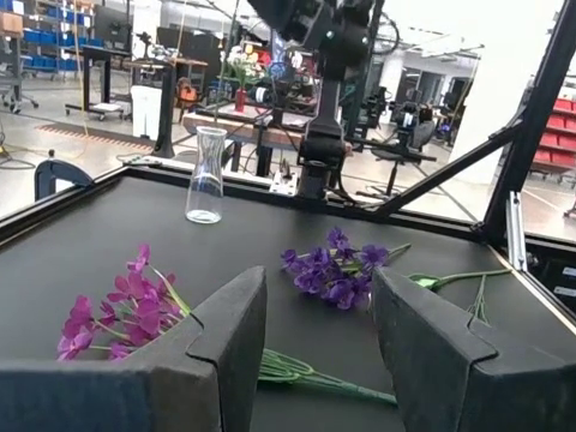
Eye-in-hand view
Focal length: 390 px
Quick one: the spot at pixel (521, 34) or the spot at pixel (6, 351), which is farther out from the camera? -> the spot at pixel (521, 34)
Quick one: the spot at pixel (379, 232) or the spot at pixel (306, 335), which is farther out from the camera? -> the spot at pixel (379, 232)
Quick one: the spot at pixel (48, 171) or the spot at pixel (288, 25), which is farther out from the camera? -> the spot at pixel (48, 171)
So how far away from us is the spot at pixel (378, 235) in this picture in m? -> ~0.683 m
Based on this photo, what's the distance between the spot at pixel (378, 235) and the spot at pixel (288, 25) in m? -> ~0.370 m
